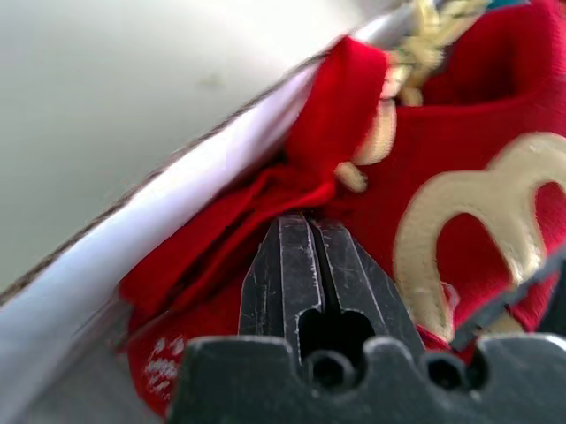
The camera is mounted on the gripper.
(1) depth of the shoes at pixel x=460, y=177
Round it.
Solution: The shoes at pixel x=460, y=177 has a depth from the camera of 9 centimetres.
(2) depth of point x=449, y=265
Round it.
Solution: Point x=449, y=265 has a depth from the camera of 9 centimetres.
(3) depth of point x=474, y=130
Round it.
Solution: Point x=474, y=130 has a depth from the camera of 9 centimetres.
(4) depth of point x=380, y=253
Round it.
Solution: Point x=380, y=253 has a depth from the camera of 9 centimetres.
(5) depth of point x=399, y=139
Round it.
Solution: Point x=399, y=139 has a depth from the camera of 10 centimetres.
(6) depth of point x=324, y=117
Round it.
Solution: Point x=324, y=117 has a depth from the camera of 9 centimetres.
